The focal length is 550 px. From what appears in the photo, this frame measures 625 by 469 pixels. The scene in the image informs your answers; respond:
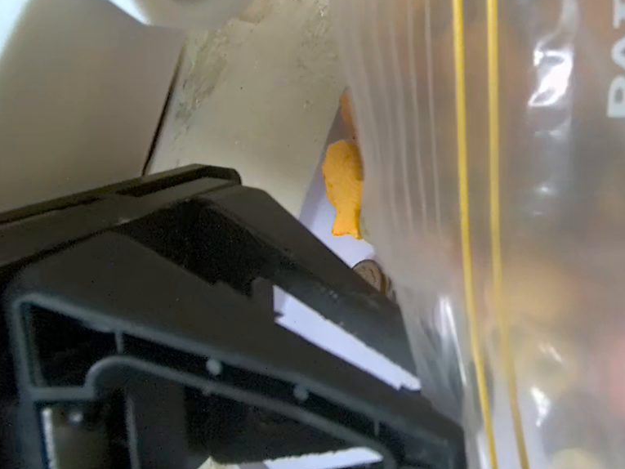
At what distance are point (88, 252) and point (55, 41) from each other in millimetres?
36

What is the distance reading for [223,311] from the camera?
0.113 meters

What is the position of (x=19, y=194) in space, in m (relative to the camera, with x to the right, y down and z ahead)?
(-0.054, -0.008, 0.131)

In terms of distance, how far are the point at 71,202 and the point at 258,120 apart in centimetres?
35.3

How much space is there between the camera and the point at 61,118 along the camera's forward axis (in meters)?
0.126

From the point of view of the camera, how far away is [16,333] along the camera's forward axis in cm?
11.1

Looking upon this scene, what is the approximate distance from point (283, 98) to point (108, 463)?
0.365 metres

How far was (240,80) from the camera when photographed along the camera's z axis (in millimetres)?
527

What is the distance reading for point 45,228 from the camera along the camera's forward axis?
0.408ft

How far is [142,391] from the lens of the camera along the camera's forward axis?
0.120 metres

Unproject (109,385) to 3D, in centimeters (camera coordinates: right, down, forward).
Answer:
(-3.3, 2.4, 11.3)

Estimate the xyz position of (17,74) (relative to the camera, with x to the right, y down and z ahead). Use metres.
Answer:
(-0.049, -0.027, 0.114)

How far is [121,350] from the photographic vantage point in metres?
0.110

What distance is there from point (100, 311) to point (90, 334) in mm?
10

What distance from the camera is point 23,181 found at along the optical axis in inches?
5.10

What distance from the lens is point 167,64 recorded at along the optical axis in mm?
137

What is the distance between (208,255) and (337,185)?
20.4cm
